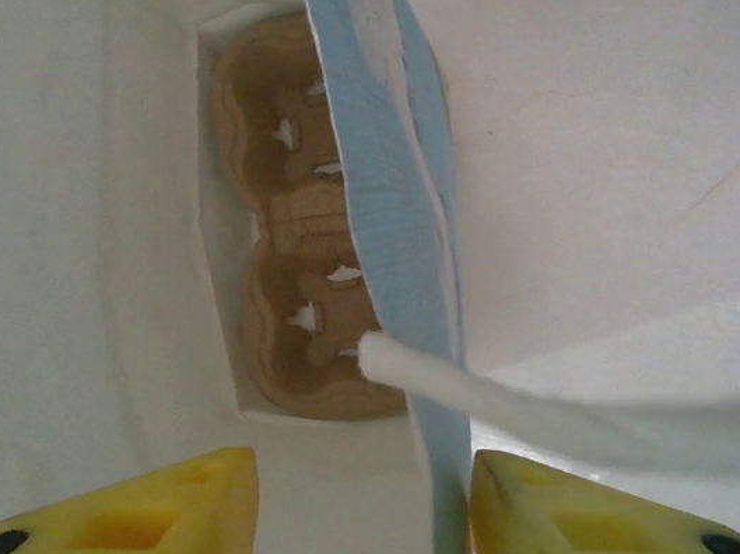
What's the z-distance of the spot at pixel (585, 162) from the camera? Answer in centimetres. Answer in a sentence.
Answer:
The spot at pixel (585, 162) sits about 30.6 centimetres away.
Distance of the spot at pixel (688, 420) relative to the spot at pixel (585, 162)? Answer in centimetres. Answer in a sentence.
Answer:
It comes to 15.3 centimetres.
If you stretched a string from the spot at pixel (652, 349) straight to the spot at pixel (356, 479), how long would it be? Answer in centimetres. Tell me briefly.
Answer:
Estimated: 18.7 centimetres.
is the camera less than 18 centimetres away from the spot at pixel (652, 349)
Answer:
No
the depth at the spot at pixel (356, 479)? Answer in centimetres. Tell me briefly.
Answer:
Looks like 33.6 centimetres.
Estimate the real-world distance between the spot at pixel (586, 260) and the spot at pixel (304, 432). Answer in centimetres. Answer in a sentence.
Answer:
It comes to 19.8 centimetres.
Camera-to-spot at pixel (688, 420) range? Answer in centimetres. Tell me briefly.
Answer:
30.4 centimetres or so.
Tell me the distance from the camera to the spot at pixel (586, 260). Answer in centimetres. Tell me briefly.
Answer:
30.9 centimetres or so.
